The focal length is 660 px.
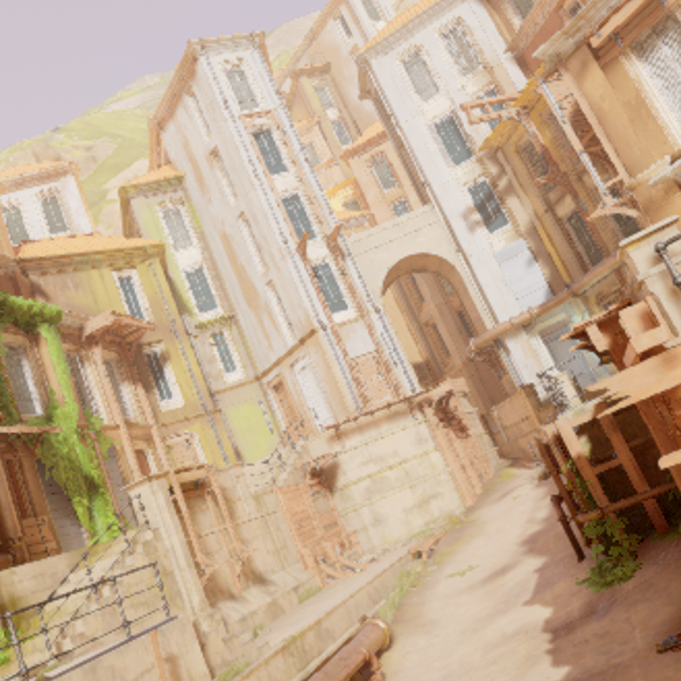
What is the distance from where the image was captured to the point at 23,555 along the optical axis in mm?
17083

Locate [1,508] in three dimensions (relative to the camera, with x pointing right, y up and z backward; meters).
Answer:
(-9.04, -4.46, -17.28)

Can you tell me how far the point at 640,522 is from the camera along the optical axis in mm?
13009

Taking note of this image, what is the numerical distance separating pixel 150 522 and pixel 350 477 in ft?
34.9

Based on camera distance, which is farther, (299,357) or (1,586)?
(299,357)

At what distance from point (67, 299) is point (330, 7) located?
42.6m

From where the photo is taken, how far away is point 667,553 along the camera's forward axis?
39.5ft

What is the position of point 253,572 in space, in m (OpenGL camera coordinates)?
(-2.53, -6.68, -18.90)

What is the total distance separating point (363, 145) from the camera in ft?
163

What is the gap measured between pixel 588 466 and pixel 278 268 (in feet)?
67.5

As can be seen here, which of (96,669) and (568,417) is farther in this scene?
(568,417)

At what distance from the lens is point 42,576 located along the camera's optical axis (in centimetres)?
1536

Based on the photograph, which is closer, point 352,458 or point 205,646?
point 205,646

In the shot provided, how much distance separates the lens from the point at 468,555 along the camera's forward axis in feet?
66.8

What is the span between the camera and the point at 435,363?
1665 inches

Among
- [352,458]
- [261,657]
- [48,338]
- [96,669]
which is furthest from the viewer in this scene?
[352,458]

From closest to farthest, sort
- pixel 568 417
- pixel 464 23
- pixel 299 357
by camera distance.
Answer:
pixel 568 417, pixel 299 357, pixel 464 23

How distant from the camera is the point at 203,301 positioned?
34.9 m

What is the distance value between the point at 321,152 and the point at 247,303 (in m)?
27.7

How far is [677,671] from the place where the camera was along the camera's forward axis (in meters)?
9.07

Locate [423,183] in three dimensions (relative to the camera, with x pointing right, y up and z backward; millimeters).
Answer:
(4035, 7746, -32929)

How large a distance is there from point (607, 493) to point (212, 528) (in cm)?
1023

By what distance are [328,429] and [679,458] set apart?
2122 cm
